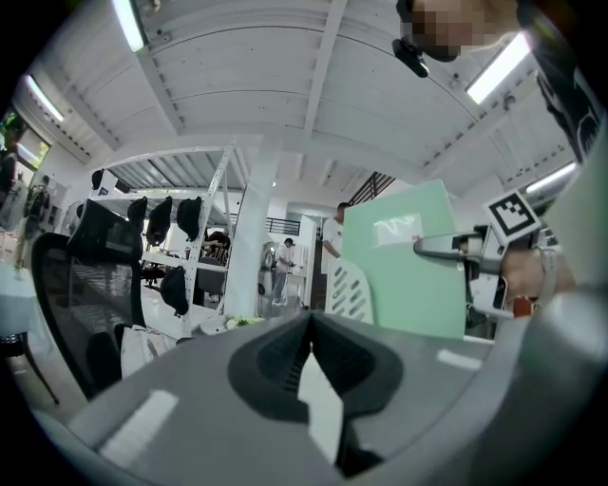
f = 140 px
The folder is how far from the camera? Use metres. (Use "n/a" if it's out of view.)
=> About 0.21 metres
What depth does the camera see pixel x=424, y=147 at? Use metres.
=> About 1.51 metres
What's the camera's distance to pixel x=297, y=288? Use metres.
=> About 3.68 metres
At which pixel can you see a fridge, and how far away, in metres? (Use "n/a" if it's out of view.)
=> n/a
